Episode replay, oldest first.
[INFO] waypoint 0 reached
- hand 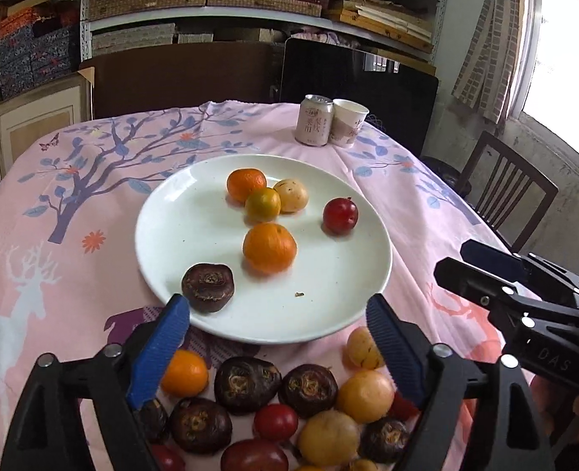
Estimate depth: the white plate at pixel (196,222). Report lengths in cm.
26.9 cm

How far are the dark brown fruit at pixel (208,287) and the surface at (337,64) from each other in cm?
120.1 cm

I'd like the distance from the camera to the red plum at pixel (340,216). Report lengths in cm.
27.5 cm

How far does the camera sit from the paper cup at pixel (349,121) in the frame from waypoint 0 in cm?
44.9 cm

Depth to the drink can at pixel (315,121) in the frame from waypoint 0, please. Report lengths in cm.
44.0 cm

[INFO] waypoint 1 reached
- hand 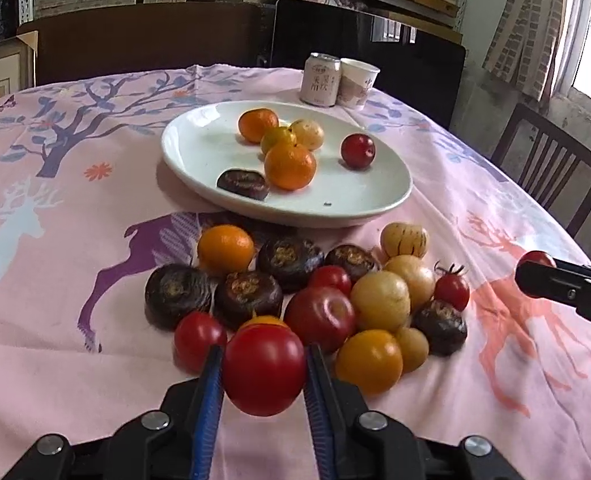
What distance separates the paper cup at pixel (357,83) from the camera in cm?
57.0 cm

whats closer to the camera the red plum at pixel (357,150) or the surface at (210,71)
the red plum at pixel (357,150)

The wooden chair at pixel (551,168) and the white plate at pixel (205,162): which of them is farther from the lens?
the wooden chair

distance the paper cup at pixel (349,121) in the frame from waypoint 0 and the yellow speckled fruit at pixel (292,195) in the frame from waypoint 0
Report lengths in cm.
25.9 cm

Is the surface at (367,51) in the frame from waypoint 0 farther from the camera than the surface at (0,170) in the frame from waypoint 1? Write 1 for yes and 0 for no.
1

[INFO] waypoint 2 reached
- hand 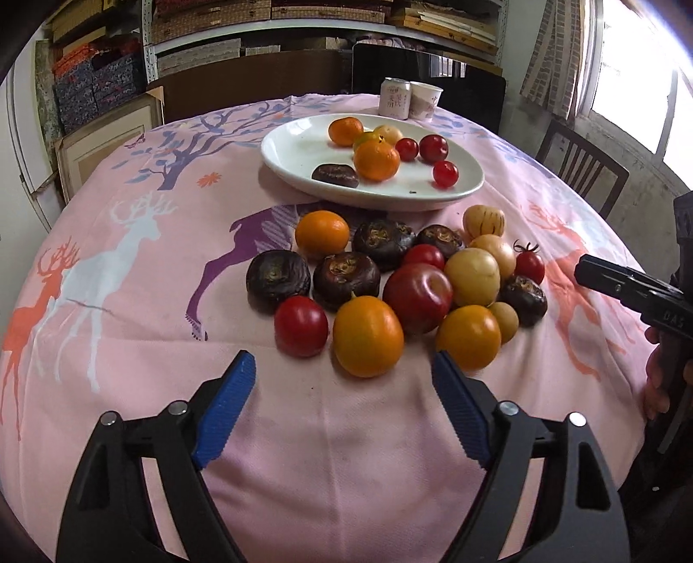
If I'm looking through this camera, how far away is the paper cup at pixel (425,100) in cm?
43.9 cm

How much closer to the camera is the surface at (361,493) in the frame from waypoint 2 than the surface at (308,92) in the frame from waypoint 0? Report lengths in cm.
97.3 cm

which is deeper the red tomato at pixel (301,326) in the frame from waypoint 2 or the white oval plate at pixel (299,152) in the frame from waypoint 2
the white oval plate

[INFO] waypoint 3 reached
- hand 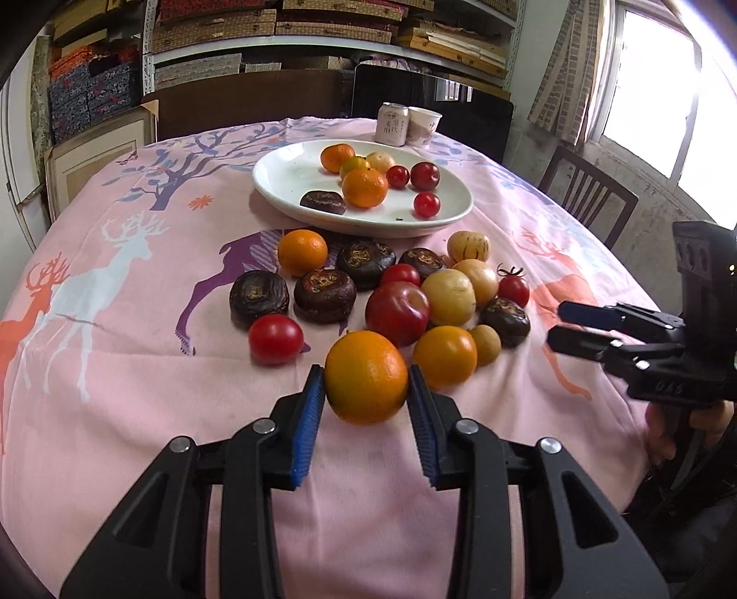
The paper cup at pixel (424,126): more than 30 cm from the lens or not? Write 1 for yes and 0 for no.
1

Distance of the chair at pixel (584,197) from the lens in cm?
69.8 cm

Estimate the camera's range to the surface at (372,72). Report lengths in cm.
92.0 cm

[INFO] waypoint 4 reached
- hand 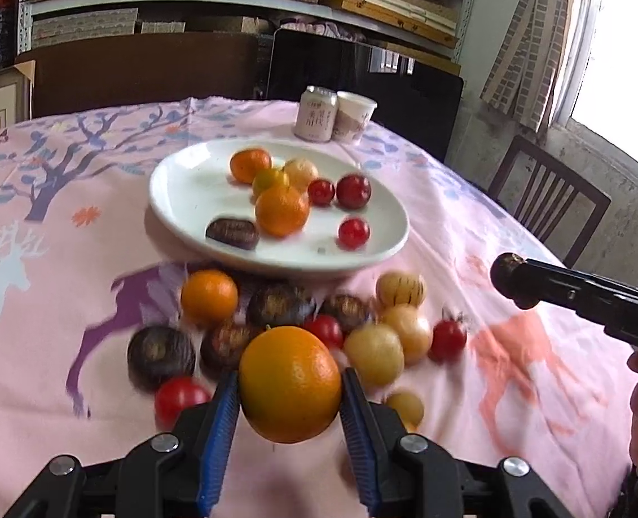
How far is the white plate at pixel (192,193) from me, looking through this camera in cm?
33.1 cm

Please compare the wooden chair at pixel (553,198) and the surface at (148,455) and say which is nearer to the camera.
the surface at (148,455)

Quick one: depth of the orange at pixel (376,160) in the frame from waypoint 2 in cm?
23.5 cm

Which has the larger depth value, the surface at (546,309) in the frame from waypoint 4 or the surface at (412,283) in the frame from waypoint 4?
the surface at (546,309) in the frame from waypoint 4

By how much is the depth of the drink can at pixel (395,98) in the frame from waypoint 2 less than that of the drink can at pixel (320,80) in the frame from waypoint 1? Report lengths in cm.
12.0 cm

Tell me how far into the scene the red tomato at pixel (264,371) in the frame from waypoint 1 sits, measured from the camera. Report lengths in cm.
10.2 cm

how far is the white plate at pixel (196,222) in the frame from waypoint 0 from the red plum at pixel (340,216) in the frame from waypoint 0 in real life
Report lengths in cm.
15.5 cm

